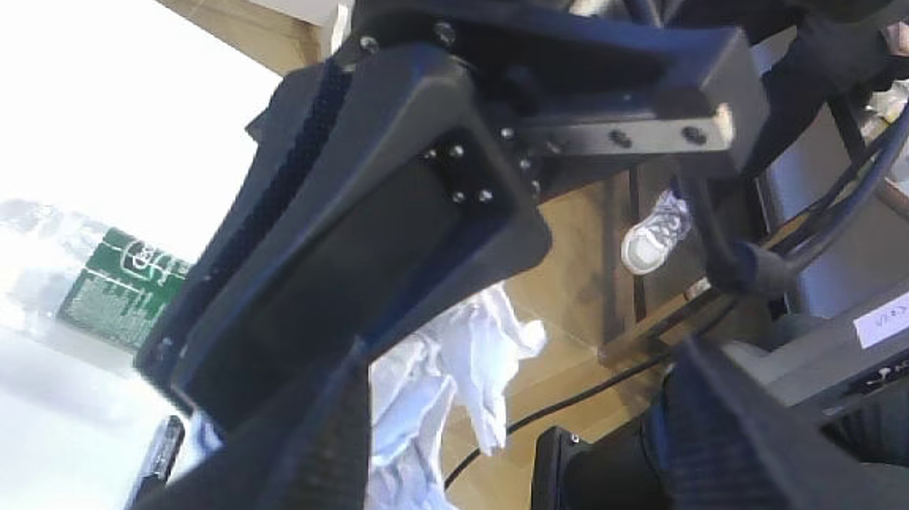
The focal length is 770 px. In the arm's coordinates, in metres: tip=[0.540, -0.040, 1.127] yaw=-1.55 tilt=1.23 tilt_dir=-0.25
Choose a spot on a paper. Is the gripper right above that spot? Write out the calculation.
Paper: at (897, 315)
Where the gripper would land: below the image
Error right in the image ≈ 0.315 m
Error up in the image ≈ 0.188 m
Image right, in the arm's axes = (cos(yaw), sin(yaw)) = (cos(-1.55), sin(-1.55)) = (0.021, -1.000)
Image up, in the arm's axes = (-sin(yaw), cos(yaw)) = (1.000, 0.021)
Move = error right × image right + error up × image up = 0.315 × (0.021, -1.000) + 0.188 × (1.000, 0.021) = (0.195, -0.311) m
Target = tip + move = (0.540, -0.040) + (0.195, -0.311) = (0.735, -0.351) m
Distance to move = √(0.195² + (-0.311)²) = 0.367 m
Lined up (within 0.02 m)? 0.367 ≥ 0.02, so no
